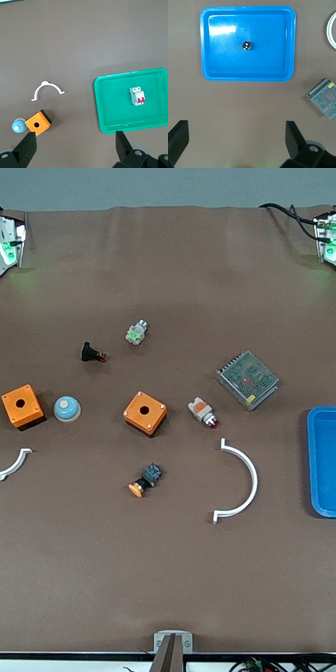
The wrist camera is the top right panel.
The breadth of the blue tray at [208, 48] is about 0.33m.
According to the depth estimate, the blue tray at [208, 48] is 0.62m from the camera.
